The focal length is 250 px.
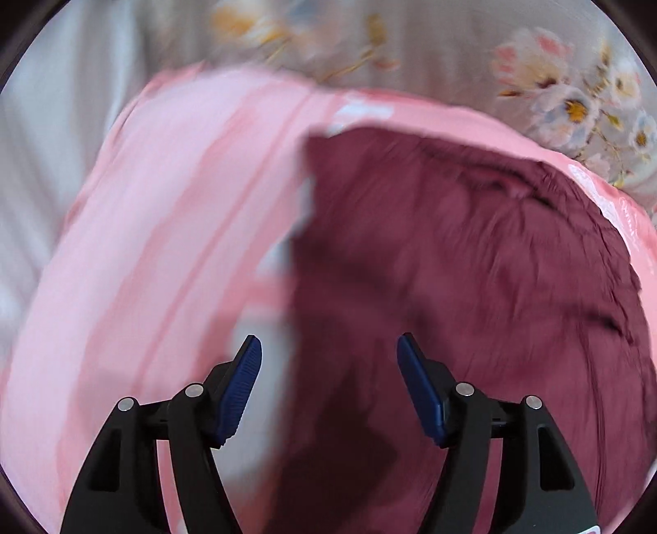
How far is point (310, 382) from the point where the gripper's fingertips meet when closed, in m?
0.028

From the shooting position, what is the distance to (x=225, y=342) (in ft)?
0.479

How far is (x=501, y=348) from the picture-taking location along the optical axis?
0.131 metres

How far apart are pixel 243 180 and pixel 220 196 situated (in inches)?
1.25

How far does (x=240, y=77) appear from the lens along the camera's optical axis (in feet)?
1.070

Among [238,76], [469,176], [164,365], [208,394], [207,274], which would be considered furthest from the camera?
[238,76]

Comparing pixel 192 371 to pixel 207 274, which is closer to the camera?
pixel 192 371

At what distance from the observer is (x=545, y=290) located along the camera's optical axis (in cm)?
16.0

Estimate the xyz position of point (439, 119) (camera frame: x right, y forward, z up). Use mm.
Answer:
(198, 365, 280)

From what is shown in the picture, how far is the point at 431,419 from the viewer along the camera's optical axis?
0.216 feet

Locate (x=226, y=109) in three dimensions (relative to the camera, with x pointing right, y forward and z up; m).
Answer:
(-0.145, 0.281, 0.233)

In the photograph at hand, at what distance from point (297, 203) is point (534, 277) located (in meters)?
0.225

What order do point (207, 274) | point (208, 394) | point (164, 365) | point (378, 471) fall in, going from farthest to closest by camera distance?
1. point (207, 274)
2. point (164, 365)
3. point (378, 471)
4. point (208, 394)

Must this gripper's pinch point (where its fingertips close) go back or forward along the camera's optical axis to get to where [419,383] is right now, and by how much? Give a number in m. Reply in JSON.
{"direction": "back", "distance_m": 0.051}

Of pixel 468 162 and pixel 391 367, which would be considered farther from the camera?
pixel 468 162

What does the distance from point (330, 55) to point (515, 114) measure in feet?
1.374

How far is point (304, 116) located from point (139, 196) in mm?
246

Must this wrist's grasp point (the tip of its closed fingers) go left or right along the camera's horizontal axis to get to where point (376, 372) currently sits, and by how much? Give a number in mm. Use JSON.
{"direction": "right", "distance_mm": 26}

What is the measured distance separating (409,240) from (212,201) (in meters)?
0.186

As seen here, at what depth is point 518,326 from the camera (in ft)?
0.459

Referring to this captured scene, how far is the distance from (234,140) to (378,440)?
330 millimetres

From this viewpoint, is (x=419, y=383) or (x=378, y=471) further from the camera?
(x=378, y=471)

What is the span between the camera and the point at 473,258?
0.580 feet

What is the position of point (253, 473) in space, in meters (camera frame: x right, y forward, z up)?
(-0.041, 0.102, -0.107)

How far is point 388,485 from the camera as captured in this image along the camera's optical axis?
0.321ft

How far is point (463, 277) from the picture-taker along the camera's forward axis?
16.5cm

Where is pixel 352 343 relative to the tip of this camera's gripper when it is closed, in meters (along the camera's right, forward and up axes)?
(0.013, 0.009, -0.004)
